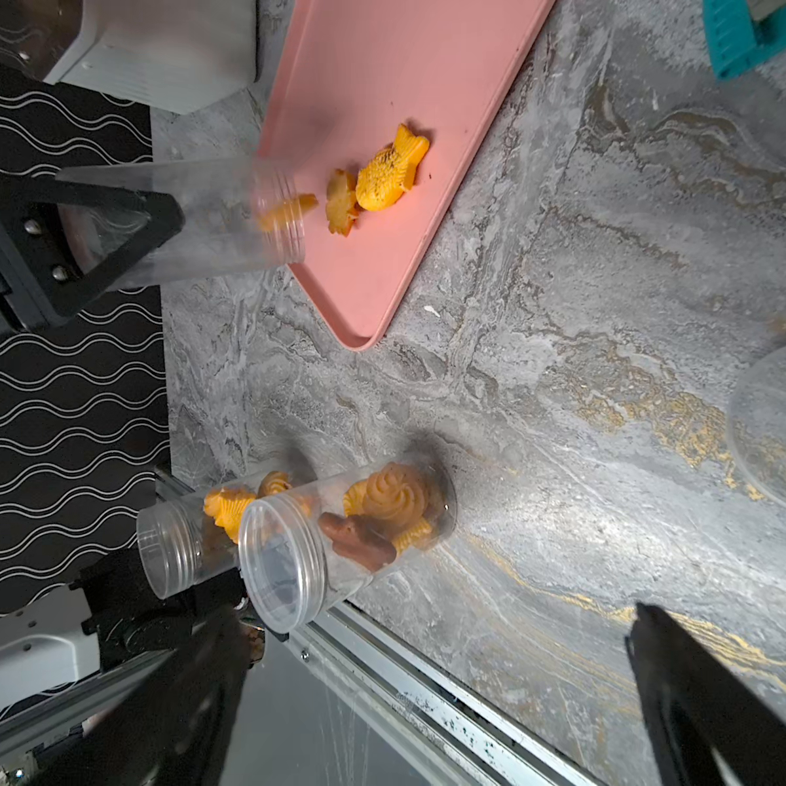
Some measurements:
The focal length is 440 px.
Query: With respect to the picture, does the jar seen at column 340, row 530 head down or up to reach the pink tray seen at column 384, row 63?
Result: up
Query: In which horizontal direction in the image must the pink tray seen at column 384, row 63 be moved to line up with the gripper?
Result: right
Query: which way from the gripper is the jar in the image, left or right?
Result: left
